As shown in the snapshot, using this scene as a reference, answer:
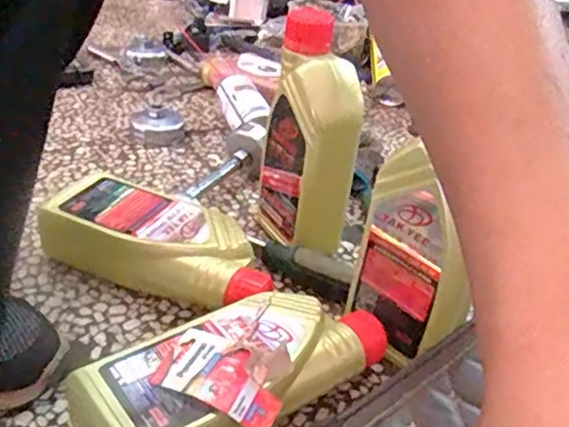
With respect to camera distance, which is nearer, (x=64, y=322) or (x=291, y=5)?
(x=64, y=322)

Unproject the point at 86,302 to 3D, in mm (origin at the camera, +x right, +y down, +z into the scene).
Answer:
(-187, 84, 574)

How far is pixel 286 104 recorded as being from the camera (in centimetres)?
61.5

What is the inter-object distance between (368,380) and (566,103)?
0.351m

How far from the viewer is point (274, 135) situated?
0.640 meters

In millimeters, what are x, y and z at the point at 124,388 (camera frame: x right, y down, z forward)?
(-109, 120, 412)

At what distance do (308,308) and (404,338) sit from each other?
0.308 ft

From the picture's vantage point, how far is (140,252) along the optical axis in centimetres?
58.1

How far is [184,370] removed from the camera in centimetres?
42.7

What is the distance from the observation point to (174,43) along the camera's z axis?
3.901ft

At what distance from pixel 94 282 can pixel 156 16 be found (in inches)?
39.05

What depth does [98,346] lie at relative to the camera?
53.2 centimetres

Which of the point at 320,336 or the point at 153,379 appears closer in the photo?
the point at 153,379

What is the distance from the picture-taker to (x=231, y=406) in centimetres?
40.7

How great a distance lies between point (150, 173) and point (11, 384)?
0.379m

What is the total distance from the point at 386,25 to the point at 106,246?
400 mm

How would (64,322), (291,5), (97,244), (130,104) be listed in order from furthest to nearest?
1. (291,5)
2. (130,104)
3. (97,244)
4. (64,322)

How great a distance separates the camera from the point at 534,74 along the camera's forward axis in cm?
23.9

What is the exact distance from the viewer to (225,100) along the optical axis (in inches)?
35.47

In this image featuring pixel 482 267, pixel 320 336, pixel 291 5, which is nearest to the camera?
pixel 482 267

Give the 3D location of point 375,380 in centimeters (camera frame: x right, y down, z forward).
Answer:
(8.0, 14.7, 53.2)

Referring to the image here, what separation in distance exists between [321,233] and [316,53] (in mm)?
187

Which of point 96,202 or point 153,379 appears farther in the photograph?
point 96,202
